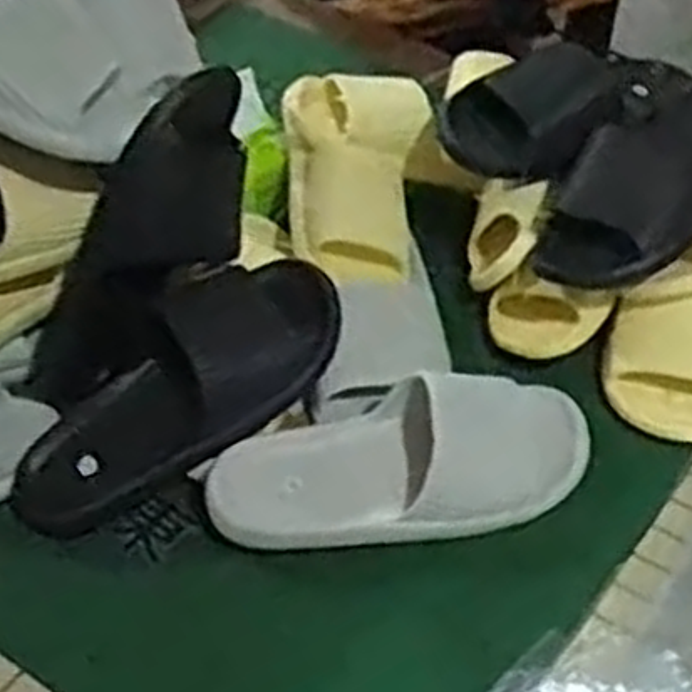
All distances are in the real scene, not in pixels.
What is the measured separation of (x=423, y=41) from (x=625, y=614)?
0.74m

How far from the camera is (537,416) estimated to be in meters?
0.90

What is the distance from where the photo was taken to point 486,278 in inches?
39.29

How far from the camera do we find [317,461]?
0.87 metres

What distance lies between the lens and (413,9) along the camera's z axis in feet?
4.32

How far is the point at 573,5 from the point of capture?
1.29 m

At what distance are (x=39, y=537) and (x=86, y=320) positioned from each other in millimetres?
175

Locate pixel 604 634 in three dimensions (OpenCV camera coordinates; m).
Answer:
(0.174, 0.195, 0.794)

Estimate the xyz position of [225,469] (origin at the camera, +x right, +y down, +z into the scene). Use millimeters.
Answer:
(-86, 89, 867)

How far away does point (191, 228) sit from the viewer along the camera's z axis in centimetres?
92.1

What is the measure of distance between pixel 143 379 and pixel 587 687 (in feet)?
1.27

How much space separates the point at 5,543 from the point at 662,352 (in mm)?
509

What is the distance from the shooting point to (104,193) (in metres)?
0.90

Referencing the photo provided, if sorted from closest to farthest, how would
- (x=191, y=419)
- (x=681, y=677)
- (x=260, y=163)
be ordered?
(x=681, y=677) → (x=191, y=419) → (x=260, y=163)

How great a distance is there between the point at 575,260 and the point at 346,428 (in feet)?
0.76

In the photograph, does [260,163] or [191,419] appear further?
[260,163]

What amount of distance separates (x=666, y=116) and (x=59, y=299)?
49.7 centimetres

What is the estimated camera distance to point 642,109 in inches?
38.00

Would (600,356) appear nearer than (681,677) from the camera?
No

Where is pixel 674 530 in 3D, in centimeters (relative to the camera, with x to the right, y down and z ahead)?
(24.0, 13.5, 86.0)

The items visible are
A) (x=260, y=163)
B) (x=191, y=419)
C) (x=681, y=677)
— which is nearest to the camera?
(x=681, y=677)

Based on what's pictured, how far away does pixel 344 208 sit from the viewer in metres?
1.00
